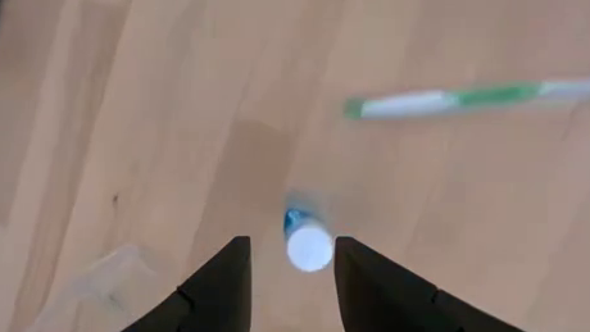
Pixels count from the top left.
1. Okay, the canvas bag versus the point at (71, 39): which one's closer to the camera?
no canvas bag visible
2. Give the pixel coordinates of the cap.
(308, 245)
